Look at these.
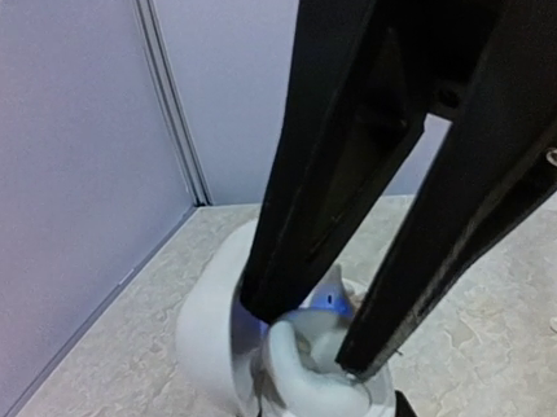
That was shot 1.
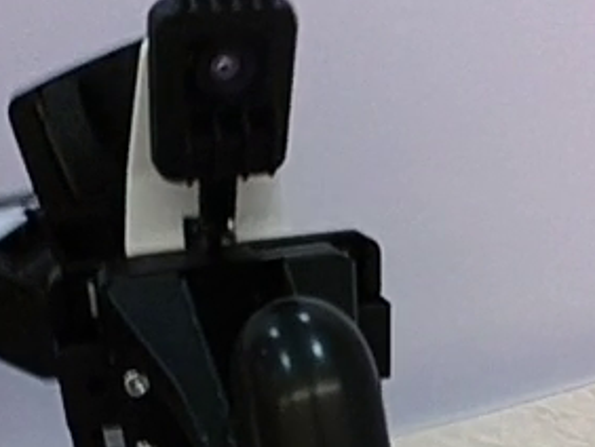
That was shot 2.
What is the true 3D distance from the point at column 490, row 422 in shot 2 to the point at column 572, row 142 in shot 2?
Around 31.4 cm.
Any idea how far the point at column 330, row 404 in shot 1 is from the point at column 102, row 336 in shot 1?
Around 60.1 cm.
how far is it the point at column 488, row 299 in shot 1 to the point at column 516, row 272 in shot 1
Around 6.3 cm.
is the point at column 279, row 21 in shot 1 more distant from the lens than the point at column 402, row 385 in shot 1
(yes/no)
Yes.
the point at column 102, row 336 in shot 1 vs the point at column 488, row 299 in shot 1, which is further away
The point at column 102, row 336 in shot 1.
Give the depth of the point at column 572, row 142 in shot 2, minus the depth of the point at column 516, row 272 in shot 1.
23.0 cm.
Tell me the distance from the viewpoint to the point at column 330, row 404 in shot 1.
Around 6.7 cm.
